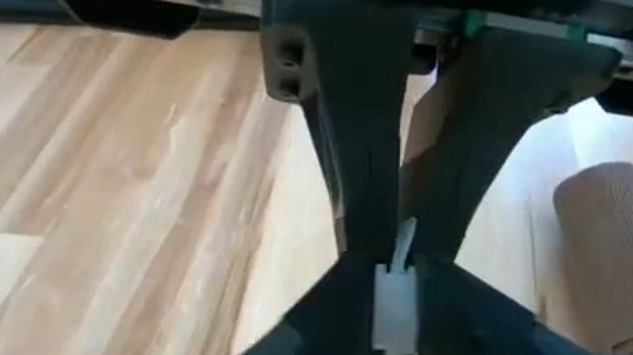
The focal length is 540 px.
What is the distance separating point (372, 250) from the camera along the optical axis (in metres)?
0.11

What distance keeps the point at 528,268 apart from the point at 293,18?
22.3 cm

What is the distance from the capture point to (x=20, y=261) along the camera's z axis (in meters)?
0.30

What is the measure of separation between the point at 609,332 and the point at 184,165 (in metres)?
0.26

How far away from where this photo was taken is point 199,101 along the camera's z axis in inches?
15.55

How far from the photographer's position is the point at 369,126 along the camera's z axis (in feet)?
0.37

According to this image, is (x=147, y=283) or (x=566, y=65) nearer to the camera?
(x=566, y=65)

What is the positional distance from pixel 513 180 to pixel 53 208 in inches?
11.10

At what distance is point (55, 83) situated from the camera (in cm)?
42.2

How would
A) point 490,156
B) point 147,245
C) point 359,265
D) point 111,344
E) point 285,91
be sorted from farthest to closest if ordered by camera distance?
point 147,245
point 111,344
point 285,91
point 490,156
point 359,265

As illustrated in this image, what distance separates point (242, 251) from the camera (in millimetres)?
300

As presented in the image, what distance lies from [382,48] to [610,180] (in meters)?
0.21

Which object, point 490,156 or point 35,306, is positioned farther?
point 35,306

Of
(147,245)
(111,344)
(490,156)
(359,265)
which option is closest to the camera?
(359,265)

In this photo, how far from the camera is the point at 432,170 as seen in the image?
0.373 ft

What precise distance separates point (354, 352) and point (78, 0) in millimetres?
114

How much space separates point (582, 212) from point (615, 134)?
0.11m

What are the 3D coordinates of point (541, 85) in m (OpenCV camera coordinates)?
(0.047, -0.019, 0.110)

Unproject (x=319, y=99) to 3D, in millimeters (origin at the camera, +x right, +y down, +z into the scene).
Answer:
(1, -16, 114)

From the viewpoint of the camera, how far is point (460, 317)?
0.07 m

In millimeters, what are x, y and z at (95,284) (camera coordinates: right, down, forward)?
(-120, 58, 291)

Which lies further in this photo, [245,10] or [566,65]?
[245,10]

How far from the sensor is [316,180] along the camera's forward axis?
0.33m
